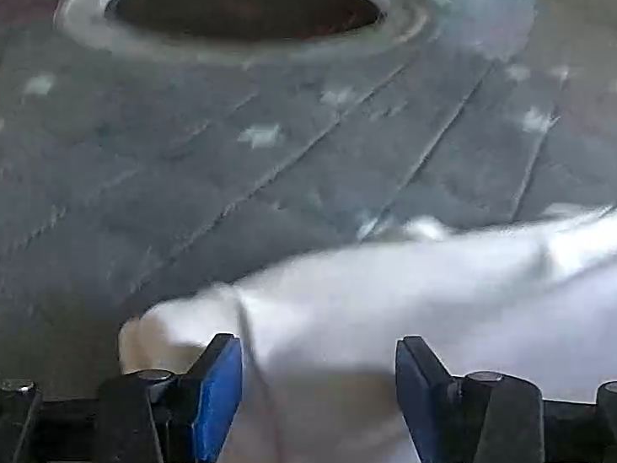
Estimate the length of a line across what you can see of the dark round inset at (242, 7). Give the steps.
Physical size ≈ 23.6 cm
Endpoints: (106, 7), (378, 7)
Size in pixels = 378 - 106 = 272 px
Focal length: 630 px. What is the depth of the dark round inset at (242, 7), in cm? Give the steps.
Depth = focal length · physical size / size in pixels = 630 · 23.6 / 272 = 54.7 cm
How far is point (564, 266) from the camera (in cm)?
20.4
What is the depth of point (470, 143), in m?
0.332
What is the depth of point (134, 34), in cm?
43.7
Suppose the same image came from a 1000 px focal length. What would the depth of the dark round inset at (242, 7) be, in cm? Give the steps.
Depth = focal length · physical size / size in pixels = 1000 · 23.6 / 272 = 86.8 cm
